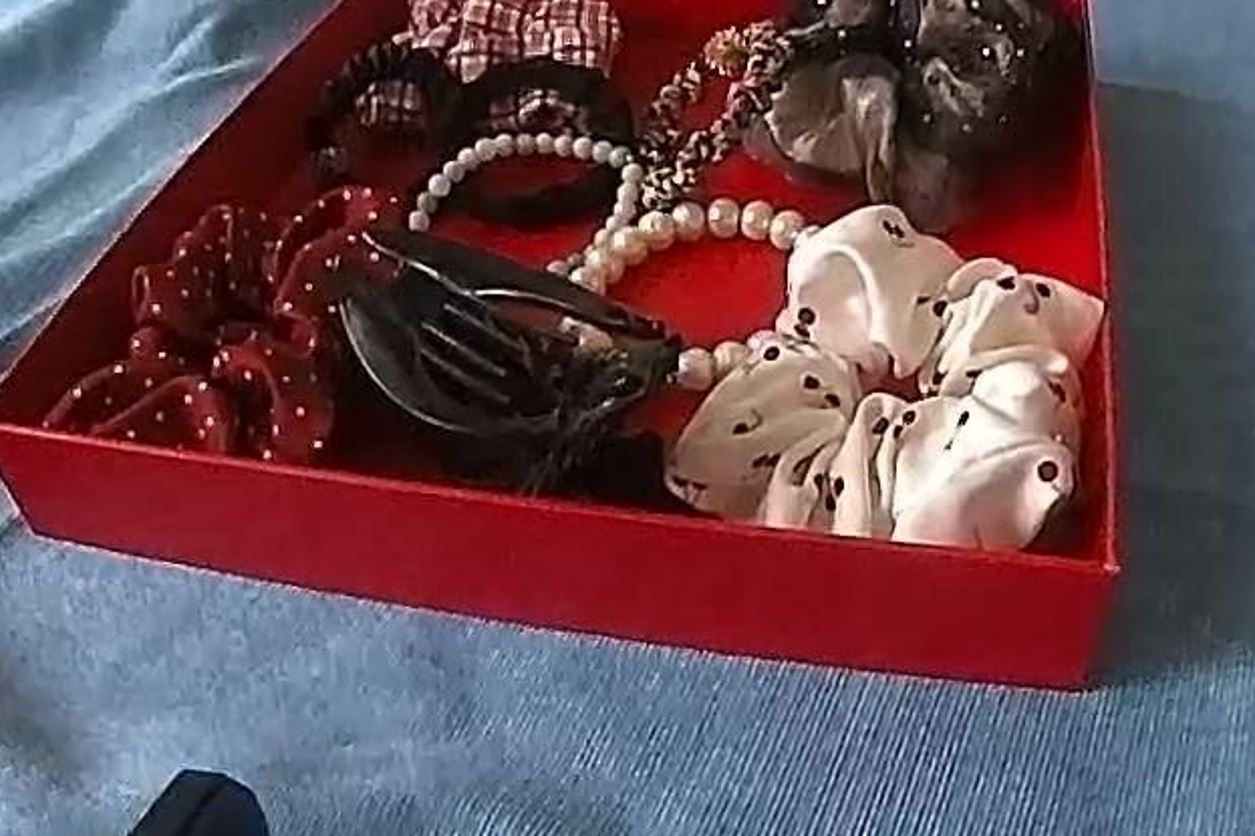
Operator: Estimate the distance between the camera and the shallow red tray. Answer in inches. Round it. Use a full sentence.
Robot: As far as I can tell, the shallow red tray is 9 inches from the camera.
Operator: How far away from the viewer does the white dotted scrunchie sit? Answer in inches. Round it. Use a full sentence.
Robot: The camera sees the white dotted scrunchie at a depth of 10 inches.
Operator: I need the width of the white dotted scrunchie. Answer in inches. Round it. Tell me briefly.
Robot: The white dotted scrunchie is roughly 3 inches across.
